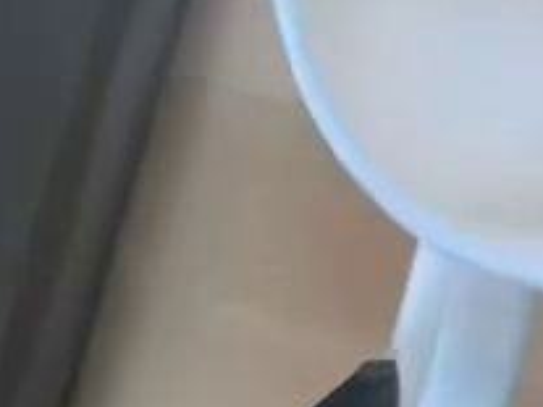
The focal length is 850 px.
Measured from the camera, pixel (258, 277) is 195 millimetres away.
The direct distance between pixel (51, 116) and pixel (45, 295) works out to 38 millimetres.
The depth at pixel (17, 324) is 191 millimetres.
The camera's distance to pixel (45, 295) comes out to 190 millimetres.
The depth of pixel (51, 116) is 190 millimetres.
The depth of pixel (323, 279) is 194 millimetres.
